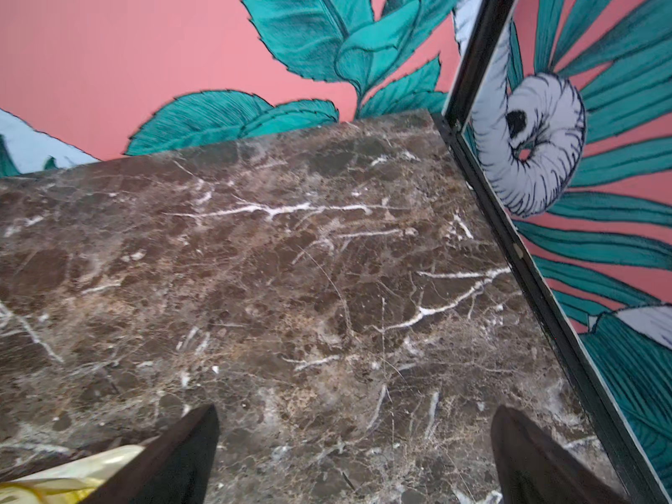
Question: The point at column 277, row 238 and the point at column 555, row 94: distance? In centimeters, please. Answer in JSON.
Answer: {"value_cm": 37.4}

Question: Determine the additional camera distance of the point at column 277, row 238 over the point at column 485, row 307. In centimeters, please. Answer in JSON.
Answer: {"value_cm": 5.4}

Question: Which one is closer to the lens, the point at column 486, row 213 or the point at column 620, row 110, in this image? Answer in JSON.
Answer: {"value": "point at column 620, row 110"}

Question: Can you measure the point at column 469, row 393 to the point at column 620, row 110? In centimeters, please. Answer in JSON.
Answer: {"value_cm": 29.6}

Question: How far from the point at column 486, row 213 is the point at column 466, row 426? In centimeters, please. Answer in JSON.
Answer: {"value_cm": 26.3}

